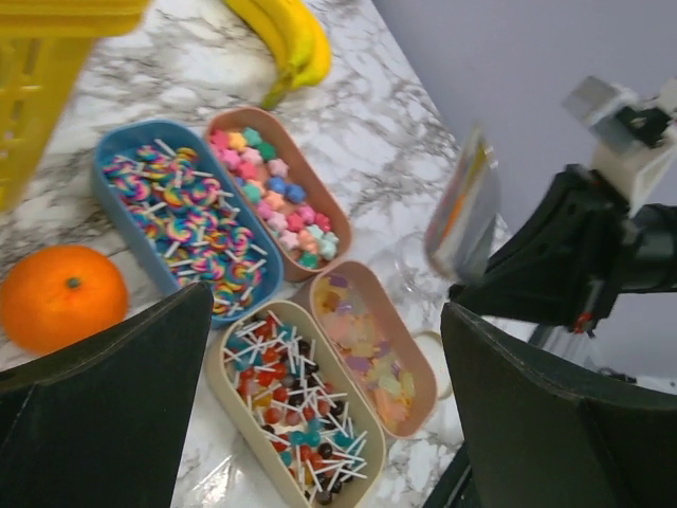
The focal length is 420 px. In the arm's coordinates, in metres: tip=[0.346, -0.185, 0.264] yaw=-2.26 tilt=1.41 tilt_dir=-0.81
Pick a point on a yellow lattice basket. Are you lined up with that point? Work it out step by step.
Yellow lattice basket: at (32, 31)
Going straight down, the gripper lands at: (153, 402)
Error right in the image ≈ -0.113 m
Error up in the image ≈ 0.087 m
Image right, in the arm's axes = (cos(yaw), sin(yaw)) = (cos(-2.26), sin(-2.26)) = (-0.636, -0.772)
Image up, in the arm's axes = (-sin(yaw), cos(yaw)) = (0.772, -0.636)
Move = error right * image right + error up * image up = -0.113 * (-0.636, -0.772) + 0.087 * (0.772, -0.636) = (0.139, 0.032) m
Target = tip + move = (0.346, -0.185) + (0.139, 0.032) = (0.485, -0.153) m
Distance to move = sqrt(0.139^2 + 0.032^2) = 0.143 m
Lined up (within 0.02 m)? 0.143 >= 0.02, so no
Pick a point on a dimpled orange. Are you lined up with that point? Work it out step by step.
Dimpled orange: at (65, 293)
Going straight down, the gripper lands at: (153, 402)
Error right in the image ≈ -0.080 m
Error up in the image ≈ 0.048 m
Image right, in the arm's axes = (cos(yaw), sin(yaw)) = (cos(-2.26), sin(-2.26)) = (-0.636, -0.772)
Image up, in the arm's axes = (-sin(yaw), cos(yaw)) = (0.772, -0.636)
Move = error right * image right + error up * image up = -0.080 * (-0.636, -0.772) + 0.048 * (0.772, -0.636) = (0.088, 0.031) m
Target = tip + move = (0.346, -0.185) + (0.088, 0.031) = (0.434, -0.154) m
Distance to move = sqrt(0.088^2 + 0.031^2) = 0.093 m
Lined up (within 0.02 m)? 0.093 >= 0.02, so no
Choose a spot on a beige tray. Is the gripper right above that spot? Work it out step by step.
Beige tray: at (288, 311)
Going straight down, the gripper lands at: (153, 402)
Error right in the image ≈ 0.098 m
Error up in the image ≈ 0.087 m
Image right, in the arm's axes = (cos(yaw), sin(yaw)) = (cos(-2.26), sin(-2.26)) = (-0.636, -0.772)
Image up, in the arm's axes = (-sin(yaw), cos(yaw)) = (0.772, -0.636)
Move = error right * image right + error up * image up = 0.098 * (-0.636, -0.772) + 0.087 * (0.772, -0.636) = (0.005, -0.131) m
Target = tip + move = (0.346, -0.185) + (0.005, -0.131) = (0.351, -0.316) m
Distance to move = sqrt(0.005^2 + (-0.131)^2) = 0.131 m
Lined up (within 0.02 m)? 0.131 >= 0.02, so no
